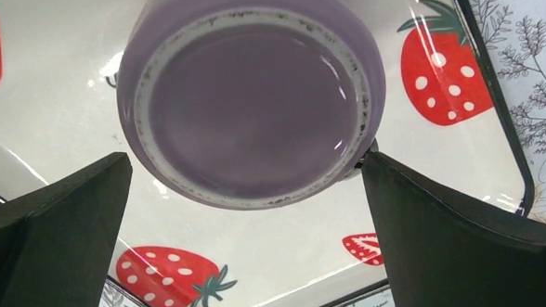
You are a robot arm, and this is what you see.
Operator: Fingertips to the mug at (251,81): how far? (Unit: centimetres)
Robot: 4.1
